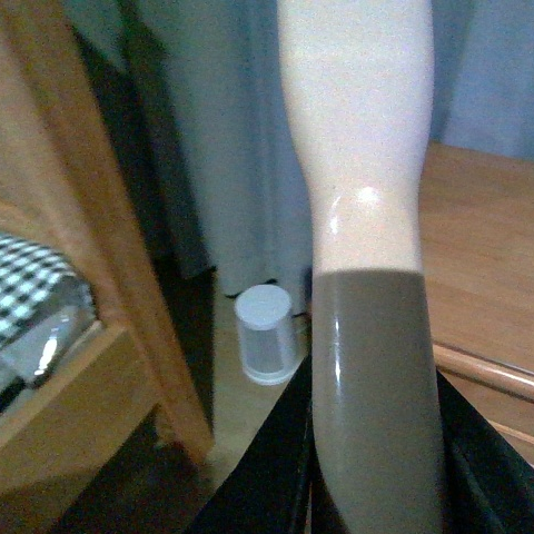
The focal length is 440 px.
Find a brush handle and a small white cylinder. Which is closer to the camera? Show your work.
Brush handle: at (361, 223), depth ≈ 8.7 cm
Small white cylinder: at (268, 332), depth ≈ 62.9 cm
Compare the depths: 8.7 < 62.9
Closer: brush handle
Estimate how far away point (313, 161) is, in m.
0.096
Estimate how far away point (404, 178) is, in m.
0.093
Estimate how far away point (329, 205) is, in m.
0.091
